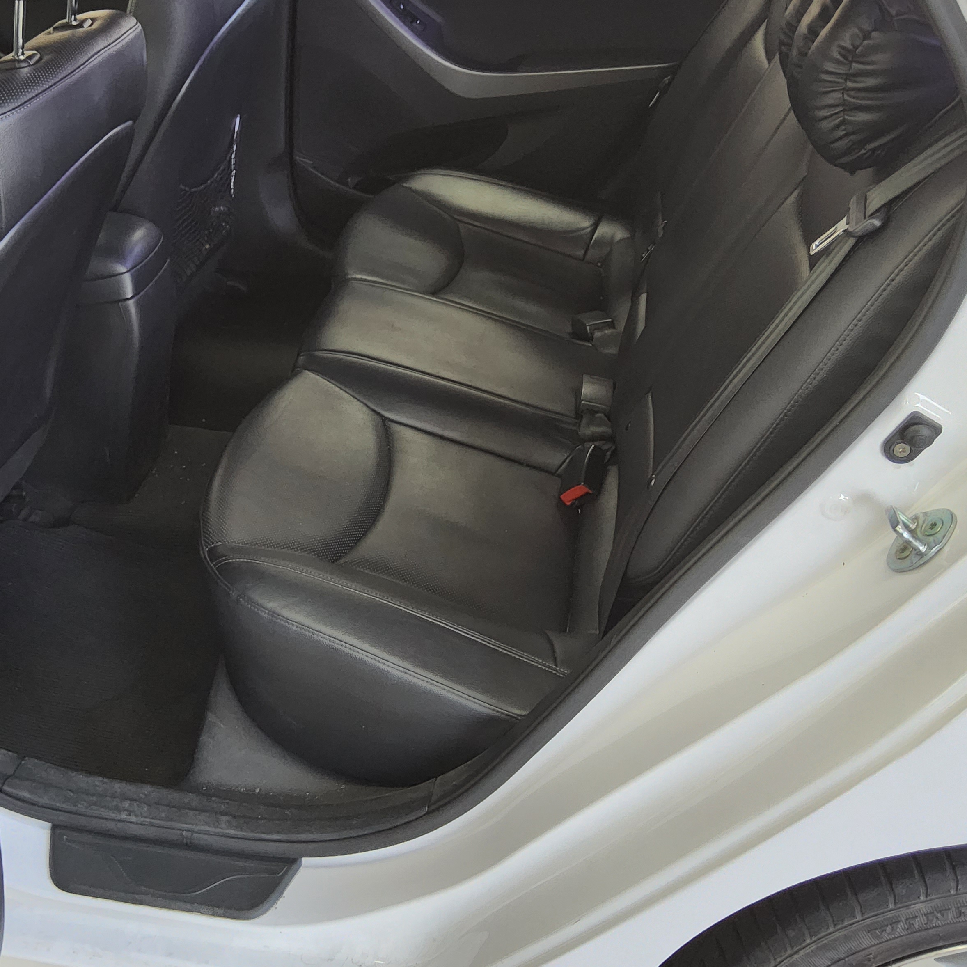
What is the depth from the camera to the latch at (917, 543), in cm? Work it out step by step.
Opposite edges: (887, 517), (956, 518)
Actual size across the view ≈ 5.1 cm
Size in the image = √((956 − 887)² + (518 − 517)²) = 69 px
Focal length ≈ 1220 px
Distance from the camera = focal length × actual size / size in the image = 1220 × 5.1 / 69 = 90.2 cm
